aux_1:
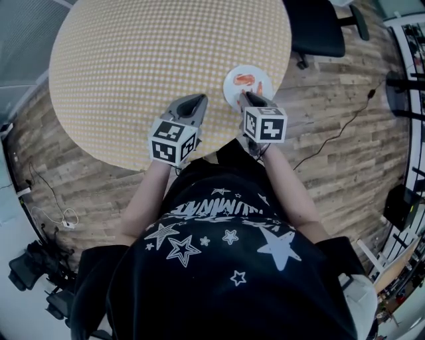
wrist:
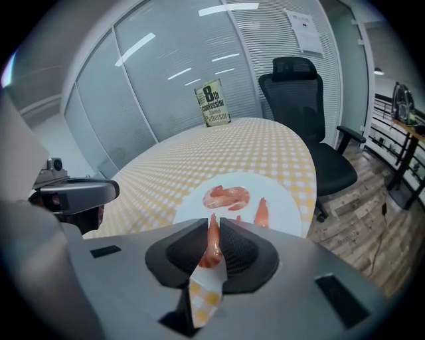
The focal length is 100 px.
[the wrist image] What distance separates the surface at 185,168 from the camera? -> 261 millimetres
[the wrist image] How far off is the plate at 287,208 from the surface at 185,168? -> 233 millimetres
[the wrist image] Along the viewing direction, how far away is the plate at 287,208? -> 97 millimetres
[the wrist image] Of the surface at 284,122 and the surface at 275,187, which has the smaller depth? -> The surface at 275,187
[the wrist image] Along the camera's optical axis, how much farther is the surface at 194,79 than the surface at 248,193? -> 528 millimetres
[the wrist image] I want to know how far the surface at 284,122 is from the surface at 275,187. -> 748 millimetres
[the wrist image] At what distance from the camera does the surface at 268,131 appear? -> 293 millimetres
